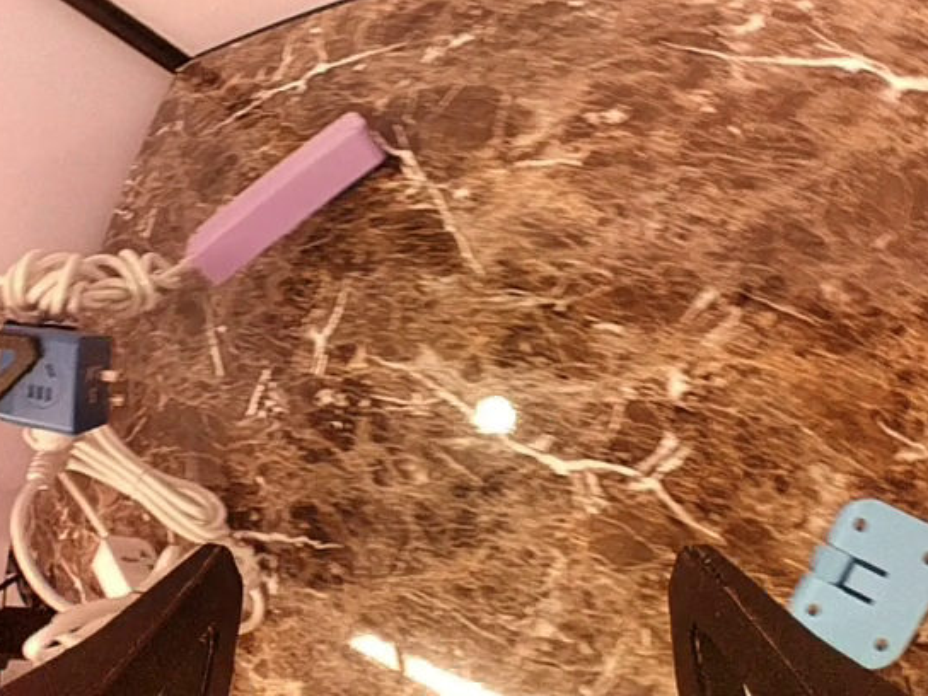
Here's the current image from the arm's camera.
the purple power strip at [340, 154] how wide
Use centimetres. approximately 4.3 centimetres
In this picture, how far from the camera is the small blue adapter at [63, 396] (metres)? approximately 0.280 metres
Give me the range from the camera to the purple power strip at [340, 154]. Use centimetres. approximately 39.5 centimetres
